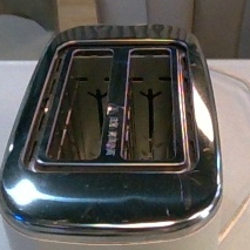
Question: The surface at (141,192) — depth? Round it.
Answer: About 29 centimeters.

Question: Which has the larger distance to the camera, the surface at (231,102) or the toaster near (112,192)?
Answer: I'd go with the surface at (231,102).

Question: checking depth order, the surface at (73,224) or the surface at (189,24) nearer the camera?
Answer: The closer one is the surface at (73,224).

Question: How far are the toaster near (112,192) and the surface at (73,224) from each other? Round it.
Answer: Looks like 3 centimeters.

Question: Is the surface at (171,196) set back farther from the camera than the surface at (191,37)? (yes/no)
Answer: No.

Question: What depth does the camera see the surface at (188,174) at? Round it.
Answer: The surface at (188,174) sits about 30 centimeters away.

